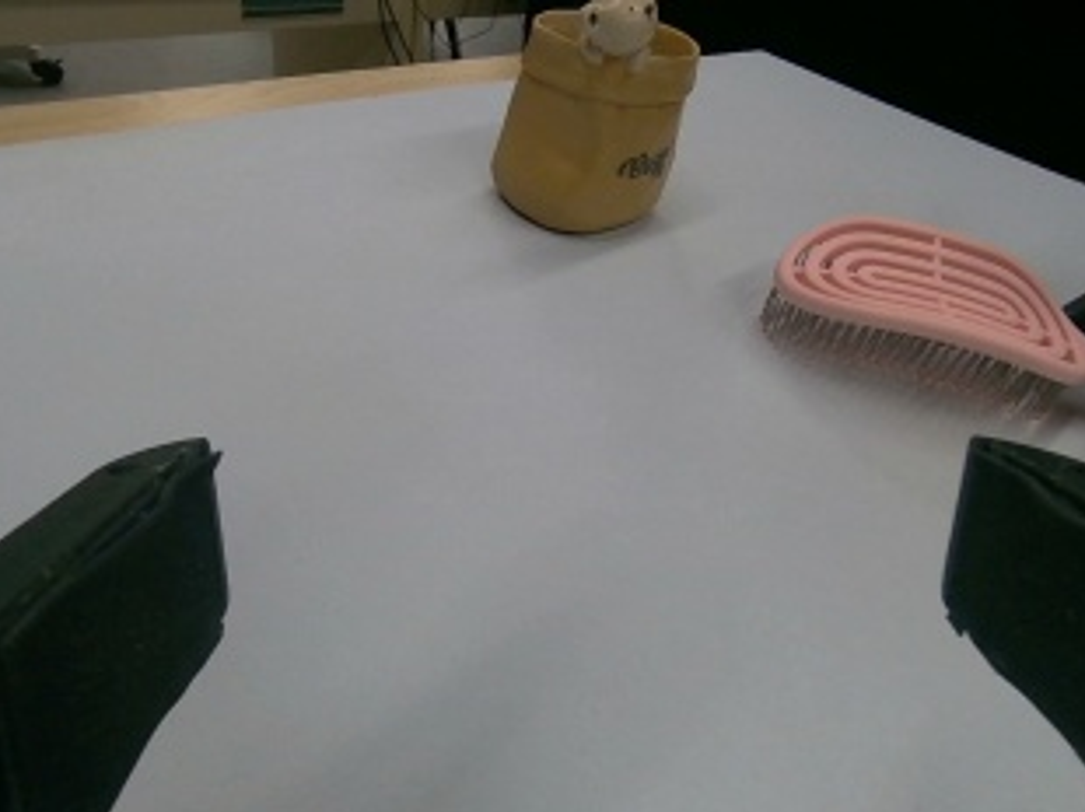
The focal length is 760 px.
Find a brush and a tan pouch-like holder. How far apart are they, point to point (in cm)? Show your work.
Brush: pixel (897, 299), depth ≈ 27.7 cm
Tan pouch-like holder: pixel (582, 152), depth ≈ 31.8 cm
Difference in the image plane ≈ 13.1 cm
Depth difference = 31.8 - 27.7 = 4.1 cm
Total distance = √(difference in the image plane² + depth difference²) = √(13.1² + 4.1²) = 13.7 cm
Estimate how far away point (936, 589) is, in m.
0.216
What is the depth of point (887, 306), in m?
0.273
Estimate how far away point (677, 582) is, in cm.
20.4
